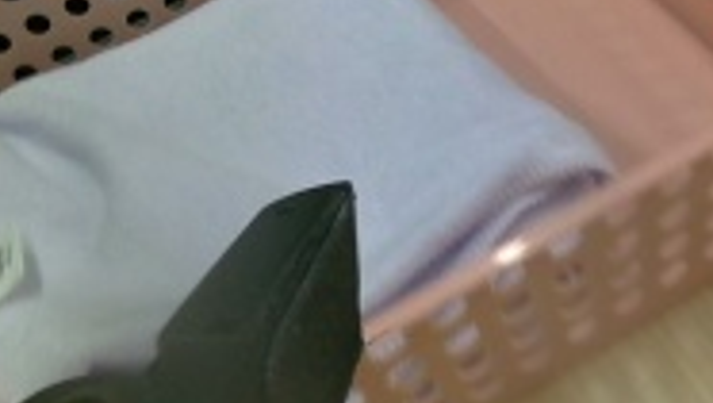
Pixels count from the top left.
Question: Identify whichever of the spot at pixel [454, 124] and the spot at pixel [534, 44] lies farther from the camera.
Answer: the spot at pixel [534, 44]

Question: Is the spot at pixel [201, 67] more distant from the camera than 21 centimetres?
Answer: yes

Question: In this picture, how far from the camera is the spot at pixel [511, 316]? (in centimeters)
Answer: ~19.7 centimetres

Question: So how far away from us is the spot at pixel [557, 163] in this picture? (in centimeters)
Answer: ~22.4 centimetres

Question: Please report the distance between the lens and the spot at pixel [86, 358]. (in centimeters)
Answer: ~23.2 centimetres

